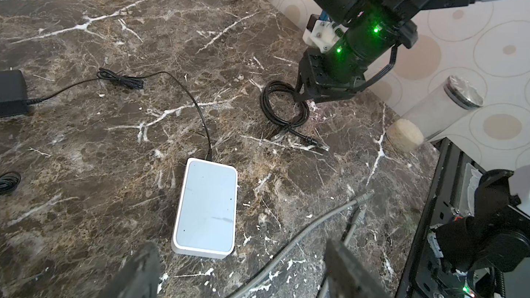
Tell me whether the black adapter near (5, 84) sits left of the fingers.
yes
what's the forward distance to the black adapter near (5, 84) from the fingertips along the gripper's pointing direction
22.4 cm
